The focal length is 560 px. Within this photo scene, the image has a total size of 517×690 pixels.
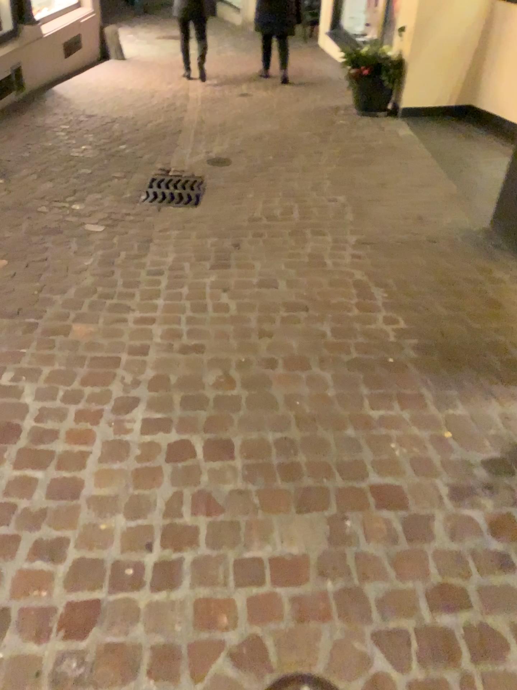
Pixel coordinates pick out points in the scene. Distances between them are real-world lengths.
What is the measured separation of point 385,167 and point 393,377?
8.97 feet

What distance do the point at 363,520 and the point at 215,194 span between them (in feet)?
8.98

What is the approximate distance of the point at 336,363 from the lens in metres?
2.15

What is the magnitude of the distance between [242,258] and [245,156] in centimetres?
191

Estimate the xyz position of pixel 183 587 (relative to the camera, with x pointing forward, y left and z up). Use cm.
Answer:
(135, 18, -60)

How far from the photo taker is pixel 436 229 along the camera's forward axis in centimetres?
330

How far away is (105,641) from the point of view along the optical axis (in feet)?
4.04

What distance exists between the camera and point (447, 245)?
10.2 feet

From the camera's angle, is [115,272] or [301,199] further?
[301,199]

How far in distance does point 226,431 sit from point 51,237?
70.5 inches

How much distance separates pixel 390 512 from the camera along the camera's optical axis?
1.55 m

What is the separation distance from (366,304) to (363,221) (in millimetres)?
1031

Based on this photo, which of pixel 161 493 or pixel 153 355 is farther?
pixel 153 355

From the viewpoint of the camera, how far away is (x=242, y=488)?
162 centimetres

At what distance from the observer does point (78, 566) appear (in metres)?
1.39

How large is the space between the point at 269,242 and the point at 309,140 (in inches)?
89.3

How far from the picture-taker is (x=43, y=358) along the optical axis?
211 centimetres

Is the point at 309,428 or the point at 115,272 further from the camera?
the point at 115,272

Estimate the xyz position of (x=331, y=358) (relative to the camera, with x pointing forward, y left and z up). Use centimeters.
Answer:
(218, -28, -8)

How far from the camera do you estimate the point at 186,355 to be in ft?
7.13

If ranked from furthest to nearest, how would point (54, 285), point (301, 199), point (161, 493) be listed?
point (301, 199), point (54, 285), point (161, 493)

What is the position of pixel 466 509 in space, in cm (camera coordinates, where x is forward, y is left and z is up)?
(156, -58, -48)

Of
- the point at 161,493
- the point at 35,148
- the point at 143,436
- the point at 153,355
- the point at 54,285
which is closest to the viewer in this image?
the point at 161,493
